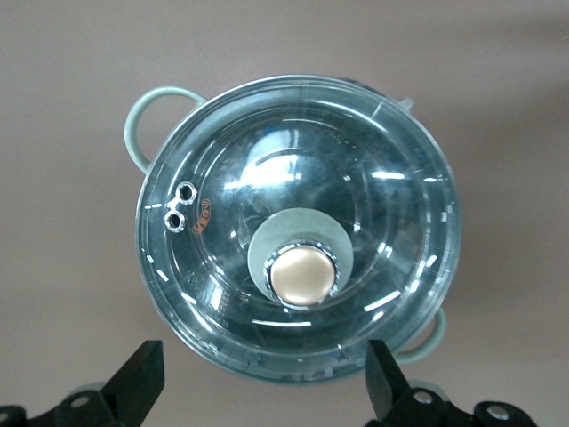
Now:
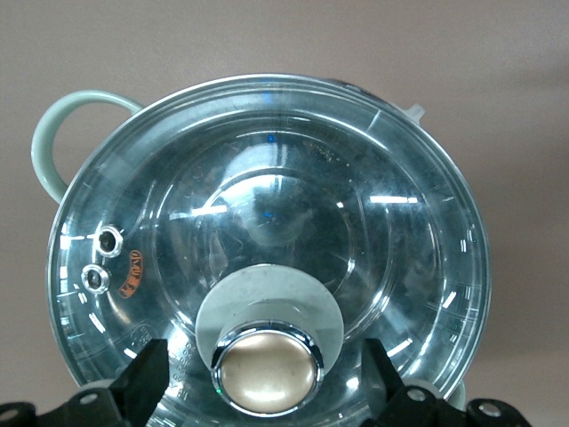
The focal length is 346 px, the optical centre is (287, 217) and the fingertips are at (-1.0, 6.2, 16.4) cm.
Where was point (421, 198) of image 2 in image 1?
[411, 171]
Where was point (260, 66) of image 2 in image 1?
[282, 67]
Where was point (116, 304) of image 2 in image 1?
[189, 241]
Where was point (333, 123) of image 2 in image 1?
[345, 111]
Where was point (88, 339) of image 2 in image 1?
[168, 273]
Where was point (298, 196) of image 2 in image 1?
[315, 171]
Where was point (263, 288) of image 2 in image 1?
[297, 224]
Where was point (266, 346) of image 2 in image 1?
[302, 257]
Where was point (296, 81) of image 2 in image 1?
[318, 79]
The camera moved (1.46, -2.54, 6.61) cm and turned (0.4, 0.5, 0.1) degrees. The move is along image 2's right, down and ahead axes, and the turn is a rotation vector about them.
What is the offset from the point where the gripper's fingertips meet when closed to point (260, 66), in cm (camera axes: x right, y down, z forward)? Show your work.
Same point in image 1: (282, 67)
Lens distortion: small
With the camera's turn undone = (282, 67) rotated by (-0.4, -0.5, -0.1) degrees = (279, 70)
Parallax in x = 279 - 260 = 19 px
Pixels from centre = 279 - 287 = -8 px
Depth = (focal length * move right - pixels from centre * move ahead) / parallax = (346 * 1.46 - (-8) * 6.61) / 19 = (505.16 - (-52.88)) / 19 = 558.04 / 19 = 29.4 cm
Right of the camera = (x - centre x) * depth / focal length = (260 - 287) * 29.4 / 346 = -2.3 cm
Down from the camera = (y - centre y) * depth / focal length = (66 - 217) * 29.4 / 346 = -12.8 cm
Offset = (right, down, depth) - fingertips = (-2.3, -12.8, 29.4) - (-1.0, 6.2, 16.4) = (-1.3, -19.0, 13.0) cm
Between the fingers? no
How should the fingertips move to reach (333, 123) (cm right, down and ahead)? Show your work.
Same point in image 1: (345, 111)
Lens distortion: small, but the parallax is too slight for a reliable depth
Depth by eye ≈ 17.0 cm
Right of the camera = (x - centre x) * depth / focal length = (333 - 287) * 17.0 / 346 = 2.3 cm
Down from the camera = (y - centre y) * depth / focal length = (123 - 217) * 17.0 / 346 = -4.6 cm
Offset = (right, down, depth) - fingertips = (2.3, -4.6, 17.0) - (-1.0, 6.2, 16.4) = (3.3, -10.8, 0.6) cm
Between the fingers? no
